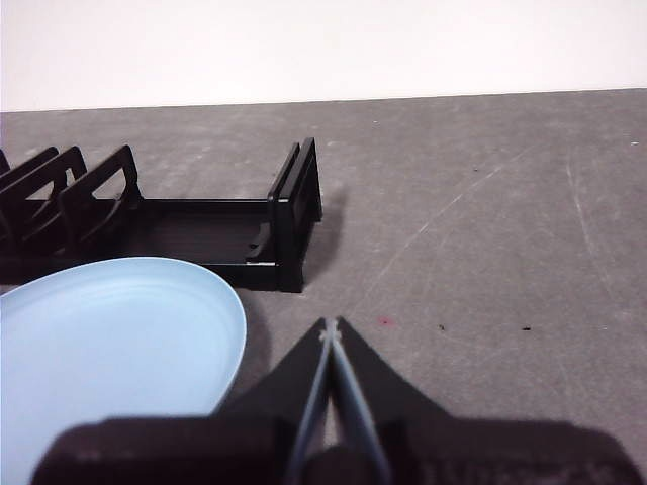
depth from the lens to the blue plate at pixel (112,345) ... 31.0 centimetres.
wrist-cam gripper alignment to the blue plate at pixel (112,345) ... Left by 14.8 centimetres, down by 10.6 centimetres.
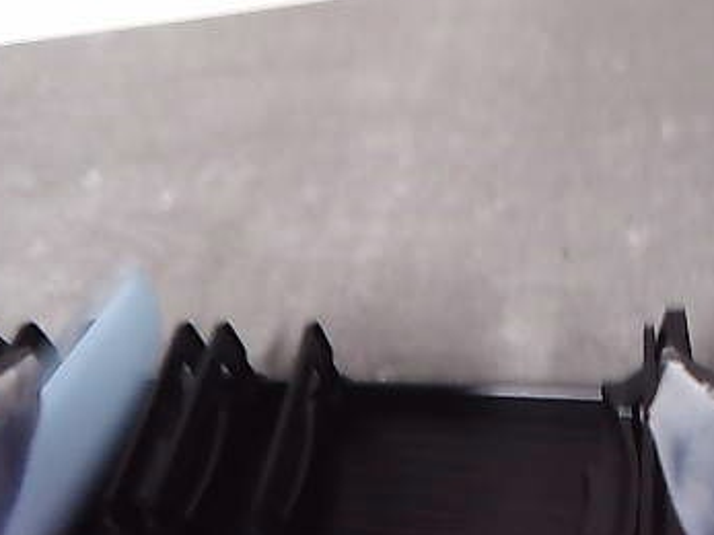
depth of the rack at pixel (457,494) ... 44.3 centimetres.
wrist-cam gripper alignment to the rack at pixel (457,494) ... Right by 5.2 centimetres, down by 22.1 centimetres.
